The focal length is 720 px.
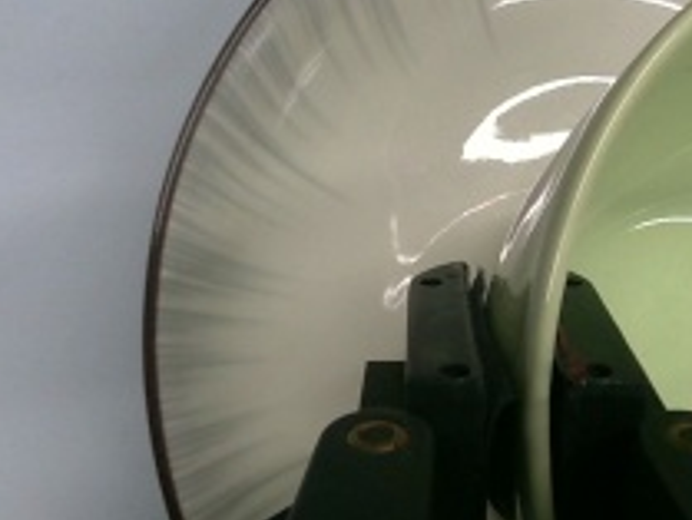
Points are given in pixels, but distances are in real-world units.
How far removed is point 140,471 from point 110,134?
0.196ft

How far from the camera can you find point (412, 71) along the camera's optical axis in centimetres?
13.6

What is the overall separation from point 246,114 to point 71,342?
5.0 centimetres

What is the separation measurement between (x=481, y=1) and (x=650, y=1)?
0.04 metres

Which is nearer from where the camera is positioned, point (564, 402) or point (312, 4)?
point (564, 402)

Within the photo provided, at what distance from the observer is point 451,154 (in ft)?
0.46

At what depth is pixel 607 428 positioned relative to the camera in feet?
0.24

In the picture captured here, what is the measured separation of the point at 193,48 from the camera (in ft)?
0.46

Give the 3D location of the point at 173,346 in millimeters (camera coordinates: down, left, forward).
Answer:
(12, 24, 105)

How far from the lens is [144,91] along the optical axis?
0.447ft

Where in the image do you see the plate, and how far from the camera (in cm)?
(322, 223), 13.1 cm

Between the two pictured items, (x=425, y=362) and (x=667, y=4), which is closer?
(x=425, y=362)

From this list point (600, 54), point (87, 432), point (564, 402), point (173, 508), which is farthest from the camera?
point (600, 54)

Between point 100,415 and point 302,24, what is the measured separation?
74 millimetres

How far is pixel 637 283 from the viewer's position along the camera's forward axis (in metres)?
0.15

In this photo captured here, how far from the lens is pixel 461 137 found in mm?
140

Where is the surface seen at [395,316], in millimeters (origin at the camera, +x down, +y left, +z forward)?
(11, -10, 134)

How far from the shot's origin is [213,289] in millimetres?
114
